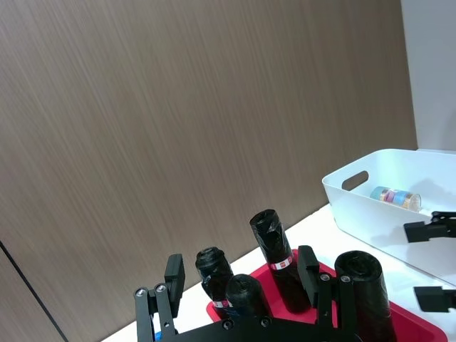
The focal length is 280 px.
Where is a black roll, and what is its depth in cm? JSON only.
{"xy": [246, 297], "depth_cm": 27.6}
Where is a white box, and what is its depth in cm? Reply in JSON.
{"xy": [426, 174], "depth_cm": 56.4}
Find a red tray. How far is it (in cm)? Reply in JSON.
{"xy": [412, 328], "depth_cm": 30.2}
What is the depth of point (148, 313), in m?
0.145
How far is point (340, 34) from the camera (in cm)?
65.6
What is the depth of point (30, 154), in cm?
43.2
